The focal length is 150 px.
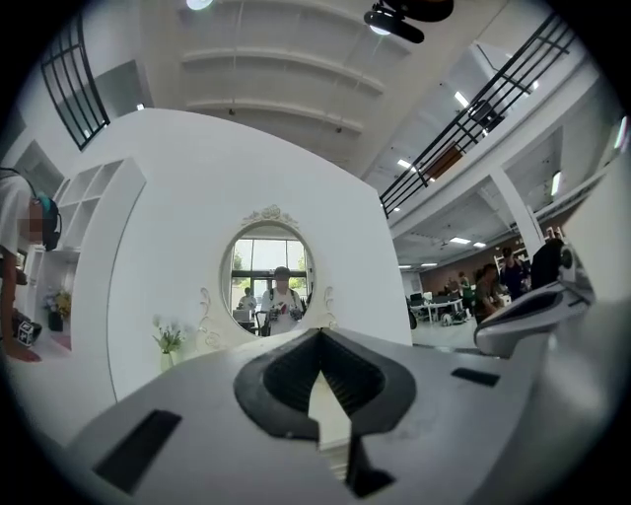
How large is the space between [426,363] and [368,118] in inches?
213.03

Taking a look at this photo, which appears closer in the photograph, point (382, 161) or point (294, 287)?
point (294, 287)

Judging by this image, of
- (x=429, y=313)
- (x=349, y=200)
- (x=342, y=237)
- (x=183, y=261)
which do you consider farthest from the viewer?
(x=429, y=313)

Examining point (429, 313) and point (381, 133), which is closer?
point (381, 133)

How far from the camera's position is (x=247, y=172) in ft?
2.821

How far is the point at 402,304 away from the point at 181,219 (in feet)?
4.660

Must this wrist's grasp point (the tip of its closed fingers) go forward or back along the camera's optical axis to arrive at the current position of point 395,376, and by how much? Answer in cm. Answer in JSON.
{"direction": "back", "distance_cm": 6.7}

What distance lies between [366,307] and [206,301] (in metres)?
0.784

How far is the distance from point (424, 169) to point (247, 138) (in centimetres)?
345.2

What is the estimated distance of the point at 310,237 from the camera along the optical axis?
0.795 m

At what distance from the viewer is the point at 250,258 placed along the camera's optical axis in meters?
0.697

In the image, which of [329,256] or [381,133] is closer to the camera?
[329,256]

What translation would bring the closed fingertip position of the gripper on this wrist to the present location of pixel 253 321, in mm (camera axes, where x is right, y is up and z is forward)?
(-293, -252, 481)

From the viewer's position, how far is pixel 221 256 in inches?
23.98

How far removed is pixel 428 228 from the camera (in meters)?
2.806

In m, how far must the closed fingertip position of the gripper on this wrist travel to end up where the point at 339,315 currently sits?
0.648

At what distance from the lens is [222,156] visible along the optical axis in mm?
851

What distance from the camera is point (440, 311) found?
3789 mm

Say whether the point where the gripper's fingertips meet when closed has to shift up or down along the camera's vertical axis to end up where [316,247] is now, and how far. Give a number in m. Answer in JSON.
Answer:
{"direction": "up", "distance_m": 0.081}

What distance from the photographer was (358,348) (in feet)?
0.225

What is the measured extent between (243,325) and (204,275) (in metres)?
0.281

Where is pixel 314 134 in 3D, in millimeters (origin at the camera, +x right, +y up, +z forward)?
(-134, 3572, 3808)

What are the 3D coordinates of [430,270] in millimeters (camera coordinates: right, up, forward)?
(4736, -787, 5393)

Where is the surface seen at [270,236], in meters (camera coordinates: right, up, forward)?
(-0.258, 0.086, 0.775)

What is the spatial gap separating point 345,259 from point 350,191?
0.607 meters

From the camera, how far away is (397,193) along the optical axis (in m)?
3.236

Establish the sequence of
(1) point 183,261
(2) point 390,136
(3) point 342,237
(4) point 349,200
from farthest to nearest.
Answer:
1. (2) point 390,136
2. (4) point 349,200
3. (3) point 342,237
4. (1) point 183,261
